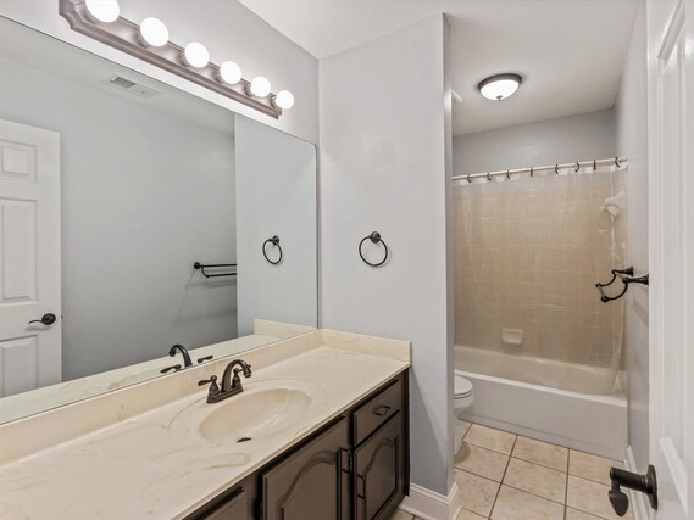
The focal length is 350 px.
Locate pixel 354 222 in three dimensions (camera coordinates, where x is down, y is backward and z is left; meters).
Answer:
(-0.21, -1.99, -0.04)

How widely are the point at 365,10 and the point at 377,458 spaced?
2.04 m

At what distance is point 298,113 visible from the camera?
1.96 meters

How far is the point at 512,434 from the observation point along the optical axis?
253 cm

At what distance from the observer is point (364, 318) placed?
6.45 ft

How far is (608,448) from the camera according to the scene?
2.22 meters

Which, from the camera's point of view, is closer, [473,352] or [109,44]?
[109,44]

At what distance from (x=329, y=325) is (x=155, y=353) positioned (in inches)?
38.4

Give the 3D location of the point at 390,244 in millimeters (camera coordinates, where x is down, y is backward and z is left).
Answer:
(-84, -1869, -231)

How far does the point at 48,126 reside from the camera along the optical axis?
3.51 feet

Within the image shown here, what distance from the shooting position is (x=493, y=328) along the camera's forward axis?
9.82 feet

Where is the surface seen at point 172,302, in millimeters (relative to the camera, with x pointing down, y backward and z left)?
(171, -1412, 701)

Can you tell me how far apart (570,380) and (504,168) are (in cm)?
186

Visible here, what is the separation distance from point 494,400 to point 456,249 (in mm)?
1250

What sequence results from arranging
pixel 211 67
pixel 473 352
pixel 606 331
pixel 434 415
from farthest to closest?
pixel 473 352, pixel 606 331, pixel 434 415, pixel 211 67

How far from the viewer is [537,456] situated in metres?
2.25

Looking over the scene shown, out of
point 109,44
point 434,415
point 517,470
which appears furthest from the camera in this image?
point 517,470

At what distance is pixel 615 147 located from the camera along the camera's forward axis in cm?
273

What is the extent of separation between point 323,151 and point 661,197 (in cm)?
170

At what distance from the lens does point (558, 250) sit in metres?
2.75

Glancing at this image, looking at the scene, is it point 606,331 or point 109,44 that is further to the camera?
point 606,331

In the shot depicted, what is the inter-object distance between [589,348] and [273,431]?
2.56 metres

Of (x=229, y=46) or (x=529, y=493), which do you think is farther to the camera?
(x=529, y=493)
